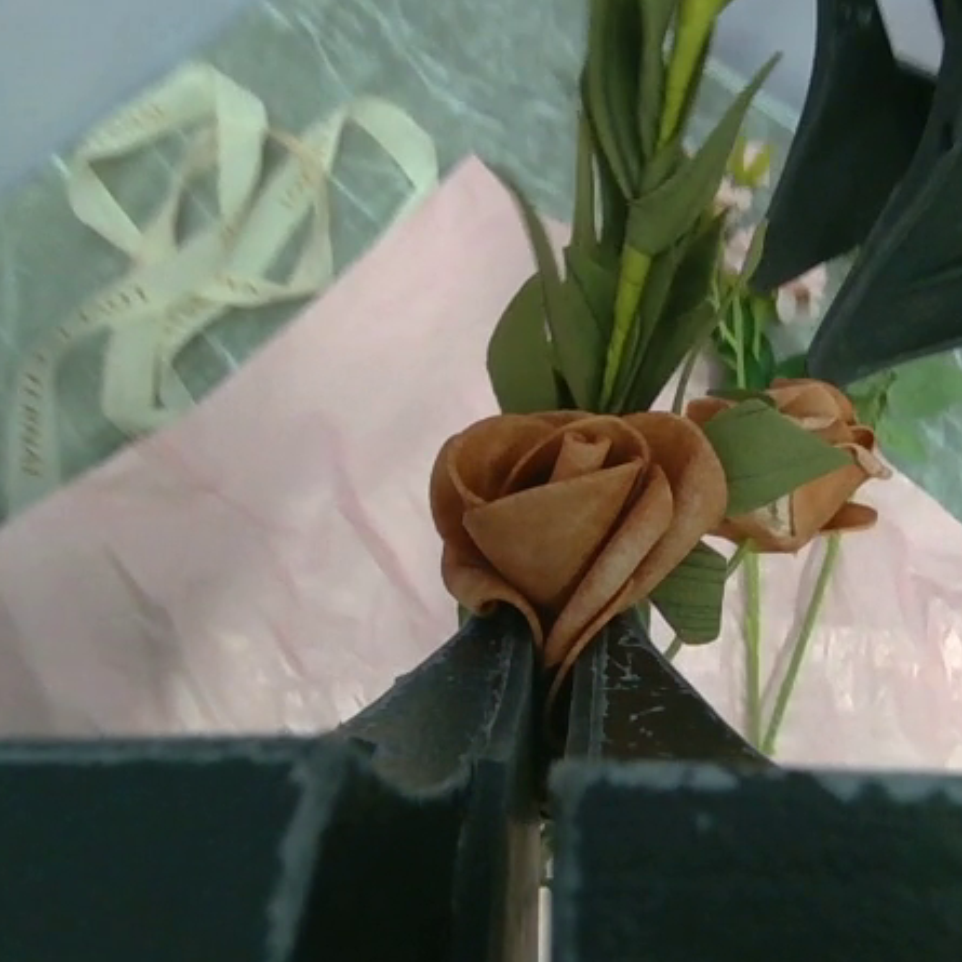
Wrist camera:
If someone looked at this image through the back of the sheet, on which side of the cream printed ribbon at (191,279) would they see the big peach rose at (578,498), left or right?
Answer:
left
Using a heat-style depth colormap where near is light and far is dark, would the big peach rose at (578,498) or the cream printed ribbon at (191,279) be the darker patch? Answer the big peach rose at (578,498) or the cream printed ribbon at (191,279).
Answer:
the cream printed ribbon
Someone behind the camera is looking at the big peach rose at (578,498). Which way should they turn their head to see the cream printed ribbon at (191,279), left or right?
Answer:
left
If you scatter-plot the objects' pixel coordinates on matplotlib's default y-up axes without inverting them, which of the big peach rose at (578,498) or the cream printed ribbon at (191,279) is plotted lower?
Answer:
the cream printed ribbon
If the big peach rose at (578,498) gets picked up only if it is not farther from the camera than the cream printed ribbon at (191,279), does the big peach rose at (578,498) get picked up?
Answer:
yes
